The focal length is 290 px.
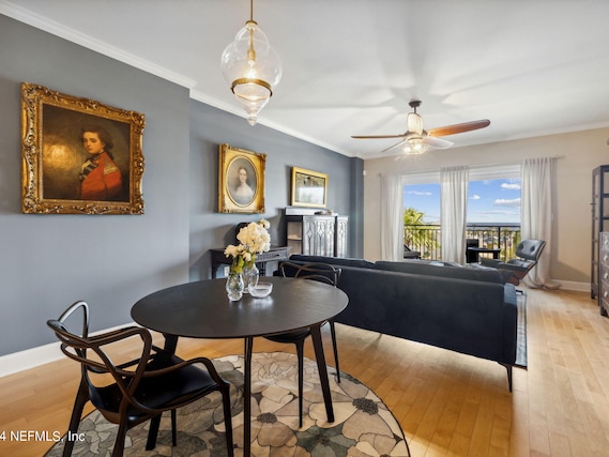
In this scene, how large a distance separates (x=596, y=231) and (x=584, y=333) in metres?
1.84

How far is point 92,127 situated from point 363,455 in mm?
3050

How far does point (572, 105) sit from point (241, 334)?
192 inches

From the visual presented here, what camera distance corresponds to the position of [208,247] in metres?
3.66

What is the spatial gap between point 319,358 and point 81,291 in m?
2.16

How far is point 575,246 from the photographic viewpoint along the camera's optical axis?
4.54 meters

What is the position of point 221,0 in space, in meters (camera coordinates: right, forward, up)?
(-0.56, 1.97, 1.55)

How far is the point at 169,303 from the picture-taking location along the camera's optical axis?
1562 mm

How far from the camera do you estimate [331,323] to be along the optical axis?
2.06 m

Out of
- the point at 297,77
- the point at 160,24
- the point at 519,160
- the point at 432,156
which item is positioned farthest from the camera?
the point at 432,156

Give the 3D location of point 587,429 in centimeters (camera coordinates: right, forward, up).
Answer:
(156, 157, -111)

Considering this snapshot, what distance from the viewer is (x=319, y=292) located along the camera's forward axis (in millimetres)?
1819

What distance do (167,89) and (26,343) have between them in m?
2.53

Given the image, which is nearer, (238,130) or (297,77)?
(297,77)

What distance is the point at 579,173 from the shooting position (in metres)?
4.50

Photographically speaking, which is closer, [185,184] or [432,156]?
[185,184]

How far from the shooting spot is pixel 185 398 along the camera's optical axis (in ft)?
3.80

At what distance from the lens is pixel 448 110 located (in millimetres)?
3810

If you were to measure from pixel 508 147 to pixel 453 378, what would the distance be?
4687mm

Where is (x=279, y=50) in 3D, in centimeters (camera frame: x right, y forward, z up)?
(-21, 251, 155)

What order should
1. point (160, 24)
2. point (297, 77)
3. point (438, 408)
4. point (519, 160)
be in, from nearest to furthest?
point (438, 408) → point (160, 24) → point (297, 77) → point (519, 160)

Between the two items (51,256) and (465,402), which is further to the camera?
(51,256)

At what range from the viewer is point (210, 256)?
3.68 metres
